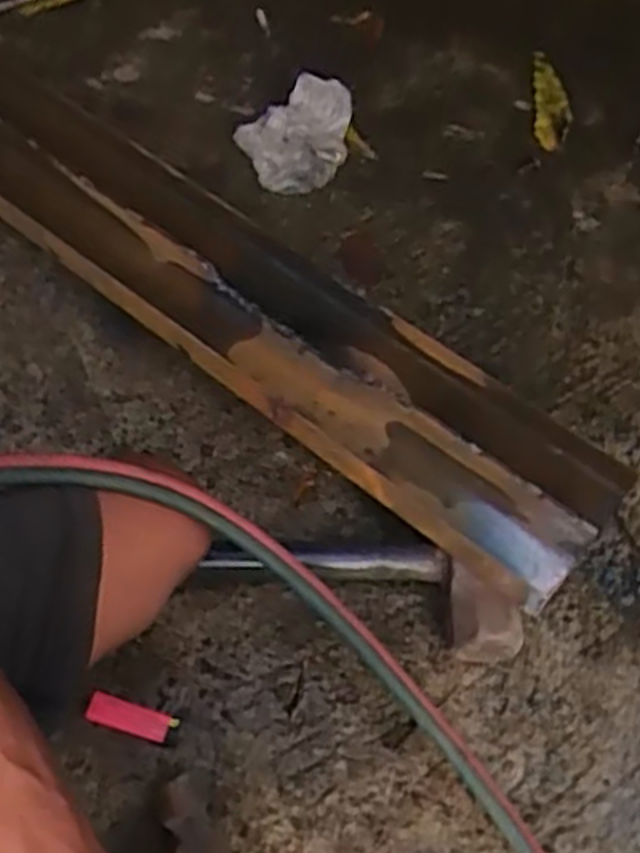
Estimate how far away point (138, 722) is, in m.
0.719
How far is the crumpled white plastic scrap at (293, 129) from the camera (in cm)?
103.4
